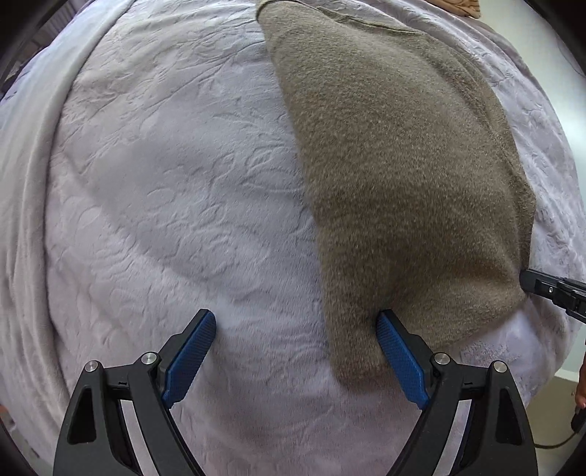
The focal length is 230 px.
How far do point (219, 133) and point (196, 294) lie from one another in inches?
4.52

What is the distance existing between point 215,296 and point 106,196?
128 millimetres

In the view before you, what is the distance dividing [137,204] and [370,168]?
15.6 cm

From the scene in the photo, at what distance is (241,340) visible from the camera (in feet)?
0.42

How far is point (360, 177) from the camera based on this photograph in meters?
0.10

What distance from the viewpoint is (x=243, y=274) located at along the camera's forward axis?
13.5 cm

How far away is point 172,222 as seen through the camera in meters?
0.14

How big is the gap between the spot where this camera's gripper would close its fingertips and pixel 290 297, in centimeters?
0.8

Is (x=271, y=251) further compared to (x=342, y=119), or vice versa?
(x=271, y=251)

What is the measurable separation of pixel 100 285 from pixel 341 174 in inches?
7.37

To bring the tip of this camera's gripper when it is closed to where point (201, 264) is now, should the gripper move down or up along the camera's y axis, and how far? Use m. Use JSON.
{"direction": "up", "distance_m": 0.025}

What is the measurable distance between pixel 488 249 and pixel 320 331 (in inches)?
5.00

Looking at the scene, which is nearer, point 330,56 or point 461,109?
point 330,56

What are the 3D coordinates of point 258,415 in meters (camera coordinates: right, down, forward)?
(-0.024, 0.112, 0.122)

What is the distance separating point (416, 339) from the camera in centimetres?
8.3

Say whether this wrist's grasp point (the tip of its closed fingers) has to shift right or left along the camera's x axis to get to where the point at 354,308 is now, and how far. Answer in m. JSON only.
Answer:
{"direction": "right", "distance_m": 0.032}

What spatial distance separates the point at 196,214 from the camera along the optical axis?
139mm

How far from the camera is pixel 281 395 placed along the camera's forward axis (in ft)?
0.41

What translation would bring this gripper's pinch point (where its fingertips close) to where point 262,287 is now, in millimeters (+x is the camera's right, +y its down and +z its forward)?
(-19, -12, 4)

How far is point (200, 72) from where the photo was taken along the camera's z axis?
0.15 meters

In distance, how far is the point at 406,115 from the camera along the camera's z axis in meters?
0.10

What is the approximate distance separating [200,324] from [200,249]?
5.0 cm

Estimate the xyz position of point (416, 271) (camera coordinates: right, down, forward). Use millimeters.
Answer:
(69, 12, 114)

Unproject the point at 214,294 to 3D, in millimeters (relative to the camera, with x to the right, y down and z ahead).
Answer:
(-49, 28, 132)
